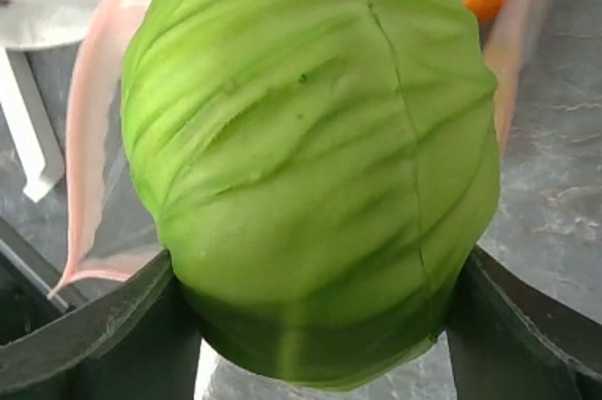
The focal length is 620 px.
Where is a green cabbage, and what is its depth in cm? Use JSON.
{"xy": [311, 145], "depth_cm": 10.0}
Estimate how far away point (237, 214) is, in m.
0.101
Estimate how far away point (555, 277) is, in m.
0.313
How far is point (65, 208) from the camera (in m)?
0.529
